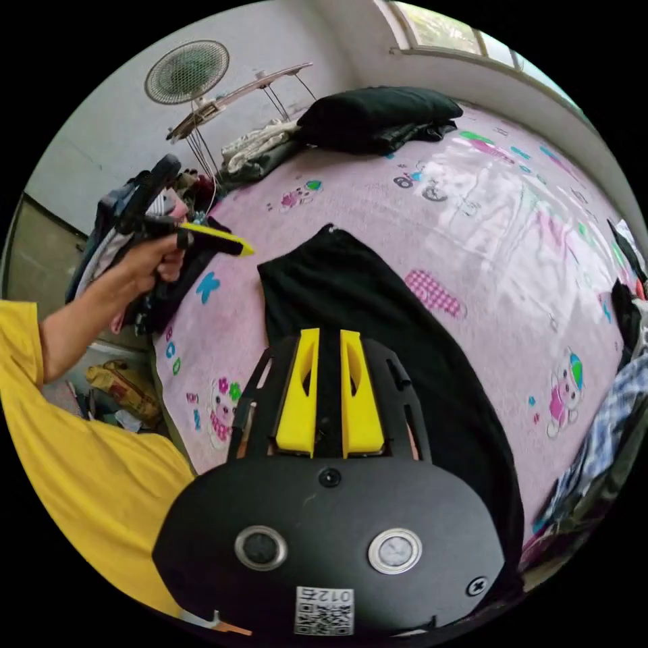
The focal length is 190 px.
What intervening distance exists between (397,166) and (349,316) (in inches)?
15.12

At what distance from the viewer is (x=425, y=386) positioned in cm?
18.6

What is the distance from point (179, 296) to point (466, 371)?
0.590 metres

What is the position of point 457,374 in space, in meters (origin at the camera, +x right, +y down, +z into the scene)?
(0.147, 0.051, 0.176)

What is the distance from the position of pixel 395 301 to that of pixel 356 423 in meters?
0.197

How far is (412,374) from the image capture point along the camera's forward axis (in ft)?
0.636

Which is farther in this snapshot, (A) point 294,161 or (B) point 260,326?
(A) point 294,161

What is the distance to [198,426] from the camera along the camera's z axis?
0.284m

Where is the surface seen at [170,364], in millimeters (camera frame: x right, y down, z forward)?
(-367, 85, 354)

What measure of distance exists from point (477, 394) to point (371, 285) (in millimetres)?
190

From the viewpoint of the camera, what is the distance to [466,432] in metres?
0.155

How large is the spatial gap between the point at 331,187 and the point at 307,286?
26.3cm

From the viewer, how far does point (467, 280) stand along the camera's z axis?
0.212m

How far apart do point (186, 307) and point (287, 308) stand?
306 millimetres

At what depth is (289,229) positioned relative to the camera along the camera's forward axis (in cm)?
34.5

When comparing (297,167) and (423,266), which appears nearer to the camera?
(423,266)

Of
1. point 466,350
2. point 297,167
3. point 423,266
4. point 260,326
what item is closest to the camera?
point 466,350

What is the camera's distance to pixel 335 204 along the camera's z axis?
0.329 meters

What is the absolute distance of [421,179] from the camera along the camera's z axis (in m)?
0.286

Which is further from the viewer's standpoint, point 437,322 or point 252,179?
point 252,179

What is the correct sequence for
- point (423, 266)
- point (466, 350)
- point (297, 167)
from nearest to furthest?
point (466, 350), point (423, 266), point (297, 167)

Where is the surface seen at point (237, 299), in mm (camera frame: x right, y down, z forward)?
(-168, -57, 335)

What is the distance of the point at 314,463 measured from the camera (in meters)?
0.047
